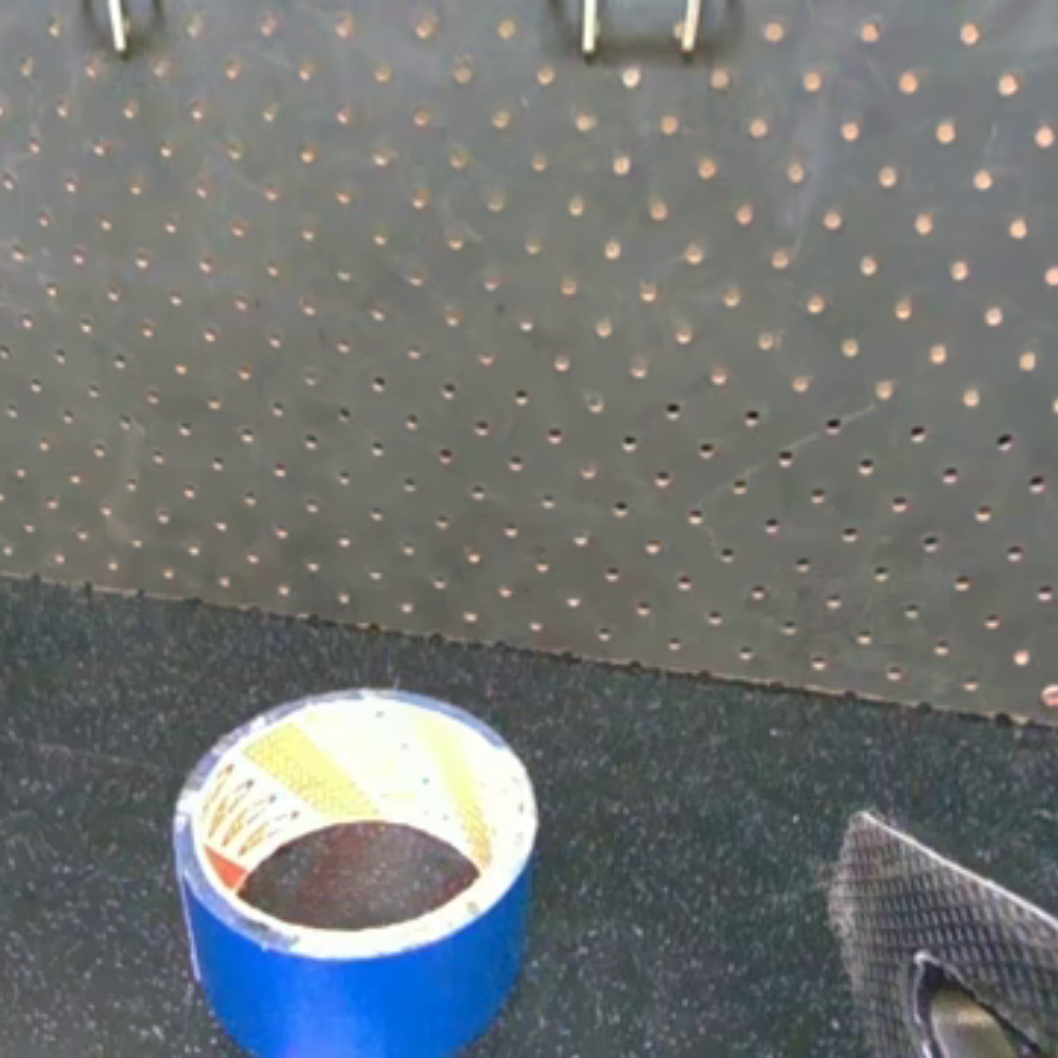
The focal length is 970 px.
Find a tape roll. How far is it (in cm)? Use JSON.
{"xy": [357, 806], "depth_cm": 29.7}
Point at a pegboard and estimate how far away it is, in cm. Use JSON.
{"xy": [756, 362], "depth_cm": 31.2}
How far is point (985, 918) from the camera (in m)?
0.07
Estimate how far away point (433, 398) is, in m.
0.35
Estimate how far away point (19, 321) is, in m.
0.38
